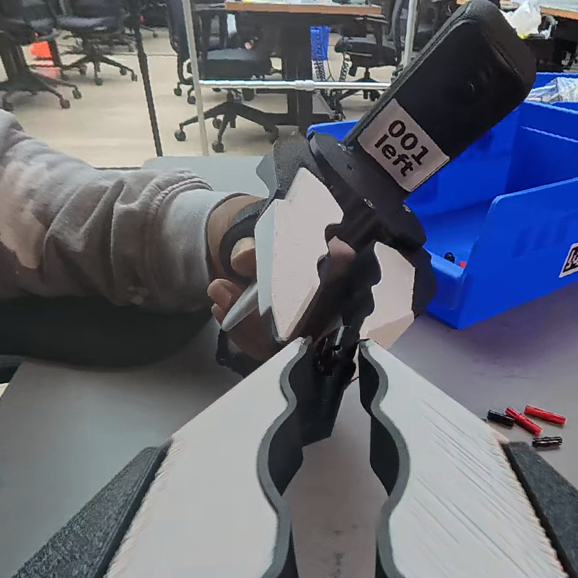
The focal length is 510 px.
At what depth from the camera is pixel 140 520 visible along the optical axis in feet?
0.251

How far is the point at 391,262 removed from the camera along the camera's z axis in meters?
0.222

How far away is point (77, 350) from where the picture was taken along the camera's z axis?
351 millimetres

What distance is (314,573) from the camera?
0.205m

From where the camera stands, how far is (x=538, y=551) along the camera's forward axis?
0.214 ft

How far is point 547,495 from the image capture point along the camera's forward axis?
0.248 ft

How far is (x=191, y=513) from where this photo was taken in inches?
3.03

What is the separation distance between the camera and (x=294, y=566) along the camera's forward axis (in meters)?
0.077

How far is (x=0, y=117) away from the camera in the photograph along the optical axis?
40.3 cm
